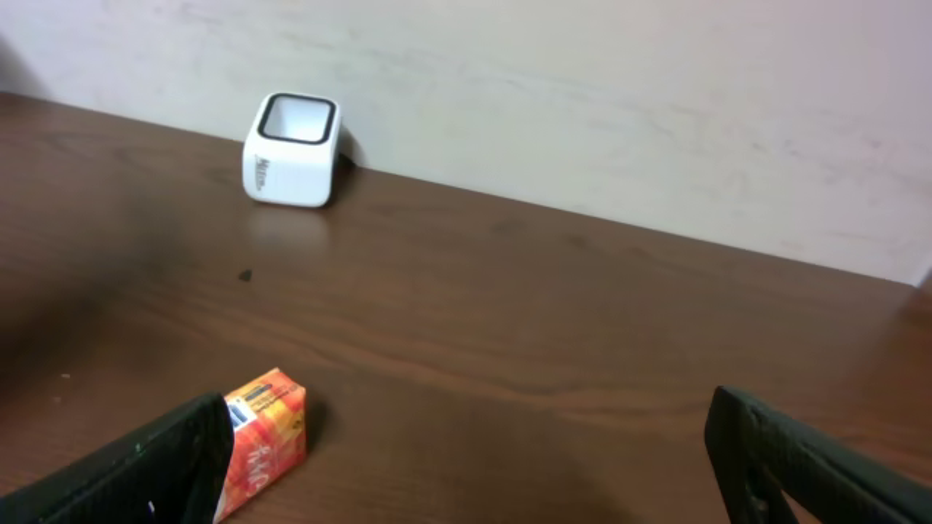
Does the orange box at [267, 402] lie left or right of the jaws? left
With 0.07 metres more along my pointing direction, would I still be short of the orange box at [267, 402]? Yes
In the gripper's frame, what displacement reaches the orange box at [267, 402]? Left by 0.092 metres, down by 0.082 metres, forward by 0.101 metres
